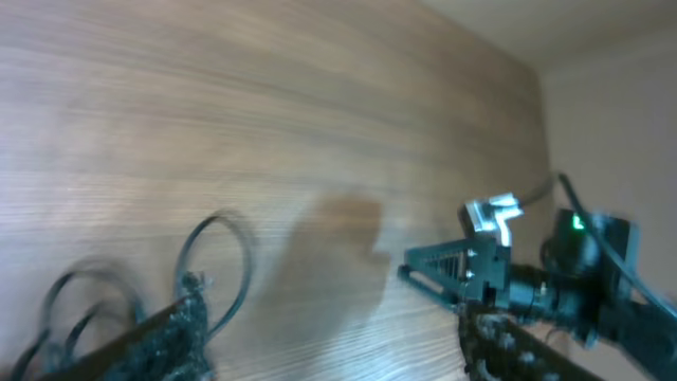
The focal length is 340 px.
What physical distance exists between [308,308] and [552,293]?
0.824 ft

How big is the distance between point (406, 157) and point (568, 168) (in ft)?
1.72

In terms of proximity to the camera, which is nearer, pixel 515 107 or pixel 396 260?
pixel 396 260

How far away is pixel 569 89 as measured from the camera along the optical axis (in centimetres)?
80.0

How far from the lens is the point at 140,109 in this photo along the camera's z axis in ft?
1.00

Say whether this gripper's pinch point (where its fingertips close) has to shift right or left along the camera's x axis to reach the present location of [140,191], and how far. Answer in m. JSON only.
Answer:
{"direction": "left", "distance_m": 0.173}

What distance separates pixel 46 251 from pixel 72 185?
0.05 m

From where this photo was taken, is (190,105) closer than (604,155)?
Yes

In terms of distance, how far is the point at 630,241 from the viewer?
0.31 meters

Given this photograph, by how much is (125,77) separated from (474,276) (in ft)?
1.19

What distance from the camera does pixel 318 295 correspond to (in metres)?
0.40

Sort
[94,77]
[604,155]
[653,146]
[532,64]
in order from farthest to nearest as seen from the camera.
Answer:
[532,64], [604,155], [653,146], [94,77]

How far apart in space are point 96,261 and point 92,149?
9.2cm

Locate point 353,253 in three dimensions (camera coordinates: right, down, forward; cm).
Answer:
(1.8, 7.8, 43.2)

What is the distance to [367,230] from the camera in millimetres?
452

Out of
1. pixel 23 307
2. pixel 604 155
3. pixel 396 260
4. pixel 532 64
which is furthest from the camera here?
pixel 532 64

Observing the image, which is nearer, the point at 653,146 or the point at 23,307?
the point at 23,307

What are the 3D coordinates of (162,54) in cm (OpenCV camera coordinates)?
(-16.7, -13.0, 32.2)

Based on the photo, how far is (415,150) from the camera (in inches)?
20.78

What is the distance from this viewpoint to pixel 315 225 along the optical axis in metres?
0.40

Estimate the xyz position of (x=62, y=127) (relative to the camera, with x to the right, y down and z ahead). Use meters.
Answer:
(-0.220, -0.051, 0.270)

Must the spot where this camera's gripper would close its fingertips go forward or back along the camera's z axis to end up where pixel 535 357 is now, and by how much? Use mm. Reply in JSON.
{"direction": "back", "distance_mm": 32}

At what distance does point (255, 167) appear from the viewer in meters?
0.37

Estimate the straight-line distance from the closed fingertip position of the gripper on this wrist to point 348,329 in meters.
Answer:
0.35

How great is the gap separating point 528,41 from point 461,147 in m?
0.32

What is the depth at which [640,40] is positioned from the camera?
698mm

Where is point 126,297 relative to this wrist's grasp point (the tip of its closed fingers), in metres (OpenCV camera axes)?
(-0.176, 0.054, 0.187)
